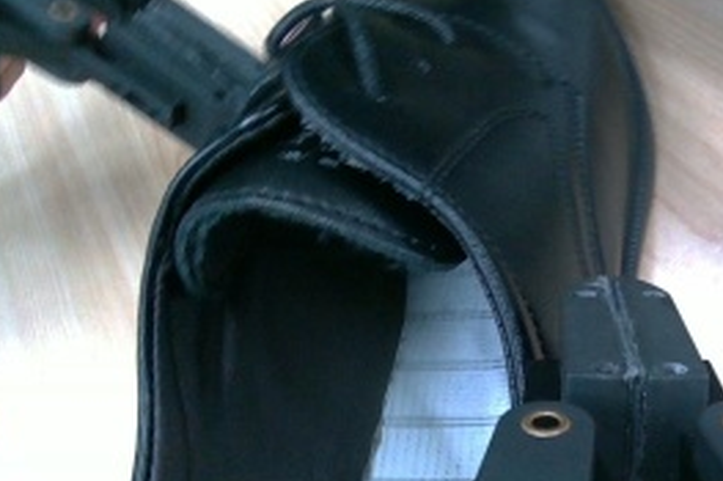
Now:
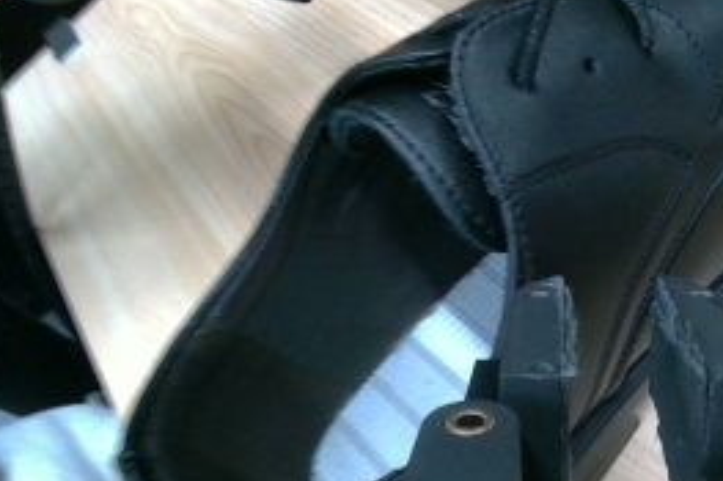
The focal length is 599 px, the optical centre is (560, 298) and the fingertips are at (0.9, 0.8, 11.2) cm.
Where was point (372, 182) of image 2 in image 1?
[246, 305]
